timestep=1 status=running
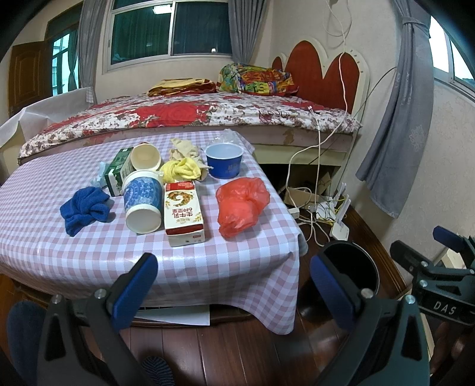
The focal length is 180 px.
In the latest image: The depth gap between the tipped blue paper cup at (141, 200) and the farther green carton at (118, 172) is 64 mm.
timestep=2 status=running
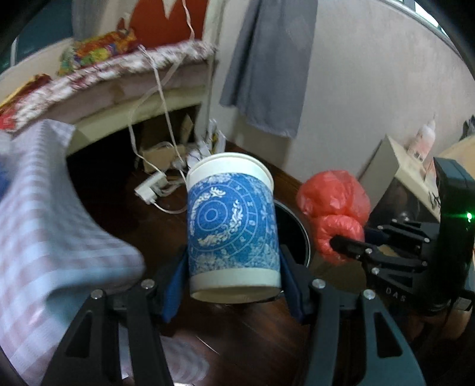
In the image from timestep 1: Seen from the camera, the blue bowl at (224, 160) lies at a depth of 341 mm.
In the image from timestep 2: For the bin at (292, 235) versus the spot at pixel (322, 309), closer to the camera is the spot at pixel (322, 309).
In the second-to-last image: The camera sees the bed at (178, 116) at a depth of 620 mm.
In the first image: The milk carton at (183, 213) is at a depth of 241 mm.
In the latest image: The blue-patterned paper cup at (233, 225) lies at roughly 92 mm from the camera.
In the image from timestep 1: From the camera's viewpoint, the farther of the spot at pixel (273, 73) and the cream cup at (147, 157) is the spot at pixel (273, 73).
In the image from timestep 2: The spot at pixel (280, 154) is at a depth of 750 mm.
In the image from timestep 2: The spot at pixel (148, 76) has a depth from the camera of 470 mm.
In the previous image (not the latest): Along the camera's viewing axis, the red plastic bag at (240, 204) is 237 mm out.
